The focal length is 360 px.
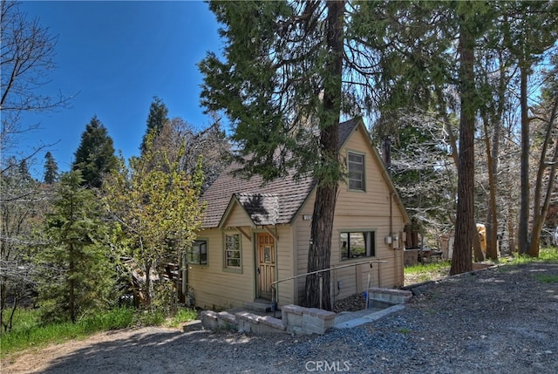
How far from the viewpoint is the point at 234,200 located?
10.3 meters

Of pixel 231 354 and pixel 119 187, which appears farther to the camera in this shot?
pixel 119 187

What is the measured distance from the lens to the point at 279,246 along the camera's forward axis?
9.92 metres

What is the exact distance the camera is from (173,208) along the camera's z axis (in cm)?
947

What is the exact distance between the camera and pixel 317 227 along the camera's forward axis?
7902mm

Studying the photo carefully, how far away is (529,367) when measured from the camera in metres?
3.97

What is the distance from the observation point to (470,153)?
462 inches

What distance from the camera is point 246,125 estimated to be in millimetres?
6555

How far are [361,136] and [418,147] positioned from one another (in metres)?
10.1

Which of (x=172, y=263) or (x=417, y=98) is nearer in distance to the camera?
(x=417, y=98)

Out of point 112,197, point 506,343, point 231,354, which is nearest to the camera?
point 506,343

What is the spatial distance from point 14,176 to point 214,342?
5.74m

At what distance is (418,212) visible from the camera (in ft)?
65.8

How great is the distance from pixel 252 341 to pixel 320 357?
185cm

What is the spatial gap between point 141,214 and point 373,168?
7720 millimetres

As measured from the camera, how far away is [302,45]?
7.67 metres

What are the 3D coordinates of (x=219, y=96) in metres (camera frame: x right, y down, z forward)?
(-1.24, -1.88, 7.40)

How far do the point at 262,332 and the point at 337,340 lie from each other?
1955mm

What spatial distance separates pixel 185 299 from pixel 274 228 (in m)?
5.83

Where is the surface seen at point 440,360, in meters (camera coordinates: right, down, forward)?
(1.97, 2.11, 4.34)

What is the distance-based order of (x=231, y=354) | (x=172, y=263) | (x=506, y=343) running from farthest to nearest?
1. (x=172, y=263)
2. (x=231, y=354)
3. (x=506, y=343)

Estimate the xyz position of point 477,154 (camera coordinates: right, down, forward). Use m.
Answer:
(10.41, -1.69, 18.69)

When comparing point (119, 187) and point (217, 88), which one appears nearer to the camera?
point (217, 88)
